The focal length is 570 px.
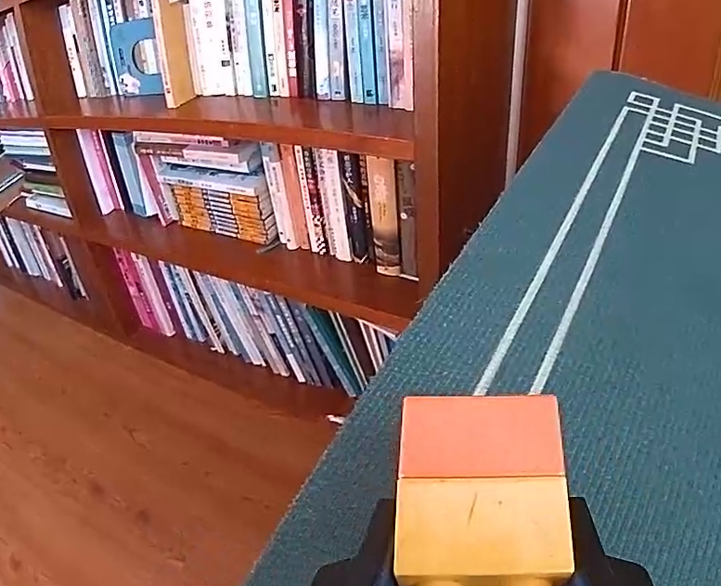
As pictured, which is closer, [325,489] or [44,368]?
[325,489]

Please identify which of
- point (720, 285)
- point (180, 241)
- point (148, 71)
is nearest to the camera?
point (720, 285)

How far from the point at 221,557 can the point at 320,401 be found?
352 millimetres

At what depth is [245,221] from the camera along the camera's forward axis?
92.1cm

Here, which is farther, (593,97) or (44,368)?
(44,368)

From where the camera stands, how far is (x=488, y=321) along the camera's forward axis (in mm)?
177

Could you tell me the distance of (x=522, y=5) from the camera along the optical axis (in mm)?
647

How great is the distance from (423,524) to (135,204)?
1092 mm

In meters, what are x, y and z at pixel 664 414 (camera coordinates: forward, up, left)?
(0.142, -0.034, -0.085)

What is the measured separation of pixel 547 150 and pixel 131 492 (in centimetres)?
99.2

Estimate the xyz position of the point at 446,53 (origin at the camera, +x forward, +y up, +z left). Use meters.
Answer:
(0.526, 0.238, -0.074)

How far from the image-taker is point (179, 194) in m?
0.962

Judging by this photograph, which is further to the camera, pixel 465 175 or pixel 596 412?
pixel 465 175

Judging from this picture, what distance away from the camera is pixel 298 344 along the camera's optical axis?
3.397ft

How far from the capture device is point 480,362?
16.5cm

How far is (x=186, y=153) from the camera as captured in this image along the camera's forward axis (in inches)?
34.77

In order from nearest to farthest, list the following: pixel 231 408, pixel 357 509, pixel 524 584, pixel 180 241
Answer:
pixel 524 584 → pixel 357 509 → pixel 180 241 → pixel 231 408

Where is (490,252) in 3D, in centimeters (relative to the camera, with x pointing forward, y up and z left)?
(20.2, 1.5, -4.6)

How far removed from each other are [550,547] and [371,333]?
836 mm

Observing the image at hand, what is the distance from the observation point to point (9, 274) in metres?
1.609

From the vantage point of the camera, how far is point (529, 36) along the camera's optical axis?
669mm

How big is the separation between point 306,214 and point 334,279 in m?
0.108
